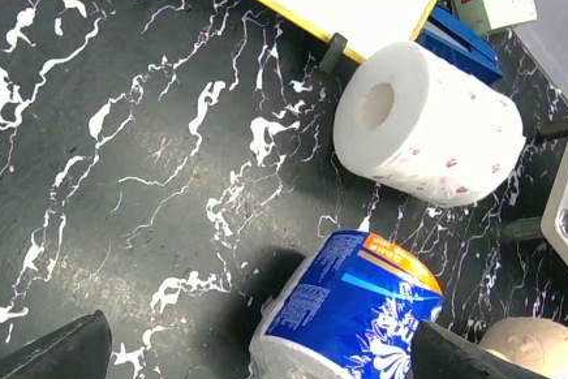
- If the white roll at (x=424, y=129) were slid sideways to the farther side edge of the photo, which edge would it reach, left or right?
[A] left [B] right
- [A]
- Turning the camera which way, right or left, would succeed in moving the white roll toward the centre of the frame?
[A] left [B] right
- [B]
